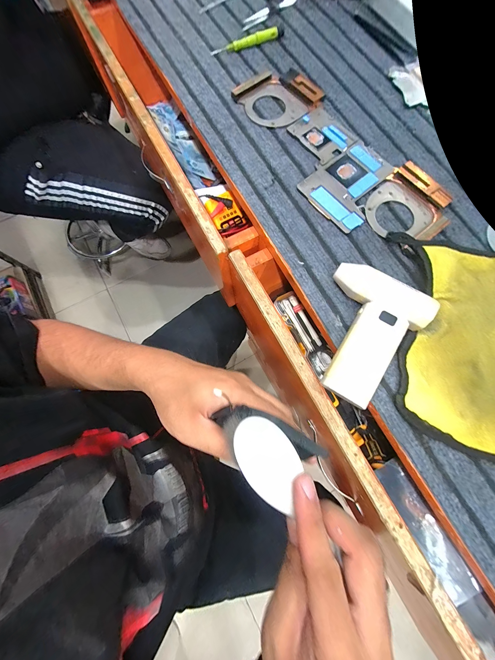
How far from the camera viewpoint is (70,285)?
1.125 m

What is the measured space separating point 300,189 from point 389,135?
167 millimetres

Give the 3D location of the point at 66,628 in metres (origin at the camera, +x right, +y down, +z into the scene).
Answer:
(-0.122, 0.202, 0.158)

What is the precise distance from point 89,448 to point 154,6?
709mm

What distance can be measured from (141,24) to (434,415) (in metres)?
0.748

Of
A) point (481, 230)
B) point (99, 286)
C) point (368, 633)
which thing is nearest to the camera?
point (368, 633)

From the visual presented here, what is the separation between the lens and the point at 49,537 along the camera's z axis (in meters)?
0.187

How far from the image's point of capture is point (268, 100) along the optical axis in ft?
1.163

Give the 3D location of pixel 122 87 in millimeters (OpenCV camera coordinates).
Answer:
(-199, -388, 374)

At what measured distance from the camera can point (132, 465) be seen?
27.1cm

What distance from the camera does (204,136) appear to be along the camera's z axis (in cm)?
34.7

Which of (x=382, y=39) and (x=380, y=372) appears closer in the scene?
(x=380, y=372)

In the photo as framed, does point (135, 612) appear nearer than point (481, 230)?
Yes

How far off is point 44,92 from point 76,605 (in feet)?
3.845

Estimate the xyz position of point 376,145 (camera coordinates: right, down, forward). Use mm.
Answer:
(183, -263, 334)

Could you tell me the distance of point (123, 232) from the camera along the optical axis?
2.483 ft

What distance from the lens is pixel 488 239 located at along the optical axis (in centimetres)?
29.3

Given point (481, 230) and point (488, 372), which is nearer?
point (488, 372)

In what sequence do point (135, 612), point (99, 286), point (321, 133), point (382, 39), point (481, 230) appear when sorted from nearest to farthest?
1. point (135, 612)
2. point (481, 230)
3. point (321, 133)
4. point (382, 39)
5. point (99, 286)

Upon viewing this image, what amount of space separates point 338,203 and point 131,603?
48.8cm

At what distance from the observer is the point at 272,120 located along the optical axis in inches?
13.60

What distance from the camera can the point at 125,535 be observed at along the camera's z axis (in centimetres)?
22.7

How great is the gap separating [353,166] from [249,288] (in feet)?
0.735
